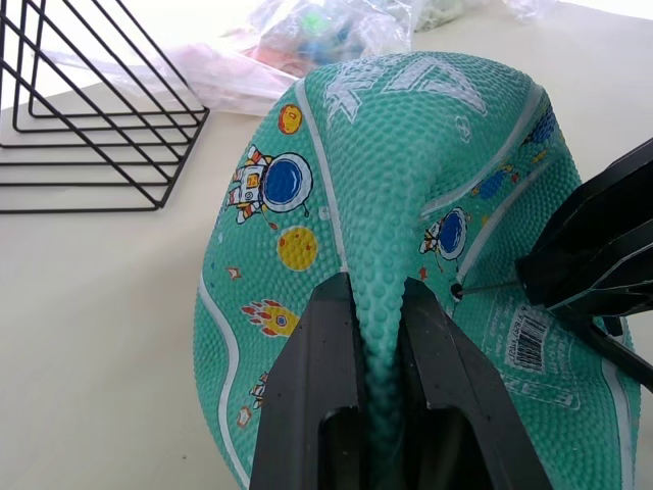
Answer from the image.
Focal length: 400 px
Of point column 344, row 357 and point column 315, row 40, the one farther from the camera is point column 315, row 40.
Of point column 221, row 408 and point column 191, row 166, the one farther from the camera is point column 191, row 166.
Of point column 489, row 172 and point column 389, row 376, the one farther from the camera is point column 489, row 172.
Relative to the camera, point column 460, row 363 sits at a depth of 0.06m.
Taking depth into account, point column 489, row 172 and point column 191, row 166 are 0.28m apart.
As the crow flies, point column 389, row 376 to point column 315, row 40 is 0.44m.
